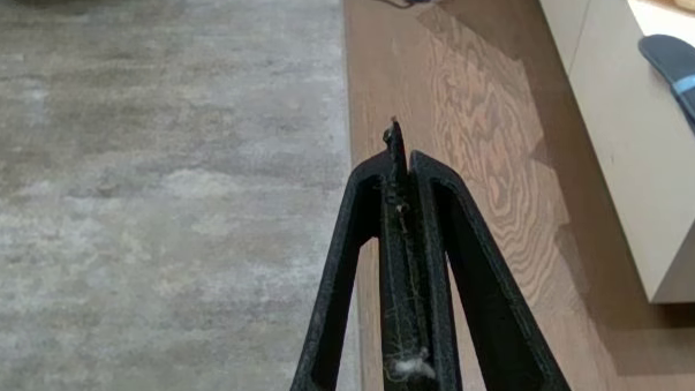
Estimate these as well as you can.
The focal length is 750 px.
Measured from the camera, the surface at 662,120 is 1.13 m away.
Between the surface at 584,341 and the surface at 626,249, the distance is 0.23 m.
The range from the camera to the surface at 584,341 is 1.27 m.
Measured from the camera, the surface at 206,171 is 1.53 m away.
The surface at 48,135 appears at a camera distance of 1.60 m.
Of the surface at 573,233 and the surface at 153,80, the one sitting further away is the surface at 153,80.
